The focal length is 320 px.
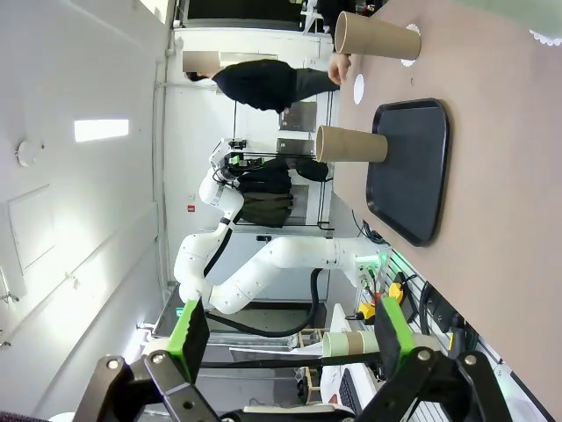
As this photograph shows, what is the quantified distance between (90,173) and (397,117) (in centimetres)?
262.9

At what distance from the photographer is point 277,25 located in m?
3.89

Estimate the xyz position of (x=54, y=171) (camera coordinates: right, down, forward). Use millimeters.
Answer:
(-1675, -373, 1884)

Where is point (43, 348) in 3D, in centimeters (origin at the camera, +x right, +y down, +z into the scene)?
(-167.1, 87.6, 164.3)

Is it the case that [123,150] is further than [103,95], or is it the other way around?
[123,150]

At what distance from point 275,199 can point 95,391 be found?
415.2 centimetres

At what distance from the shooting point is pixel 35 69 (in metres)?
1.47

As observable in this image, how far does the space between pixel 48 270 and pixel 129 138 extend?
1.84m

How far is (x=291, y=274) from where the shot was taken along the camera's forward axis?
14.778 feet

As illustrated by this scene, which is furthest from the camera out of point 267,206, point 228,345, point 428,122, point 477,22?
point 267,206

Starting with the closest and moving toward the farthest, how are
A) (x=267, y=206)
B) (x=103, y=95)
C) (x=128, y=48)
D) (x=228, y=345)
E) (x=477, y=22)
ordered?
(x=477, y=22)
(x=103, y=95)
(x=128, y=48)
(x=228, y=345)
(x=267, y=206)

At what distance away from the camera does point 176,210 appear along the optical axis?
441.0 centimetres

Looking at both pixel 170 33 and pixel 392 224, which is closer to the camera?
pixel 392 224

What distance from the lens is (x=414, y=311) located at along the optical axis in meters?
0.81

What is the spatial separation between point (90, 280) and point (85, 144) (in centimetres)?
117.0

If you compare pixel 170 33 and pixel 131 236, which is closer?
pixel 131 236

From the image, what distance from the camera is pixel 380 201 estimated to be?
0.74 m

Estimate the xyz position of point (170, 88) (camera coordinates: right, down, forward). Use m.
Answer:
(-1.571, -1.881, 3.998)

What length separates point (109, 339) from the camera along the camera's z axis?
2739mm

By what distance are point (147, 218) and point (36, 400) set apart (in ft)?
8.74

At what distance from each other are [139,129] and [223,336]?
3.42 metres

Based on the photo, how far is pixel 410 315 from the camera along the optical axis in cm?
81.7

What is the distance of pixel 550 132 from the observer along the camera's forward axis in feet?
0.81
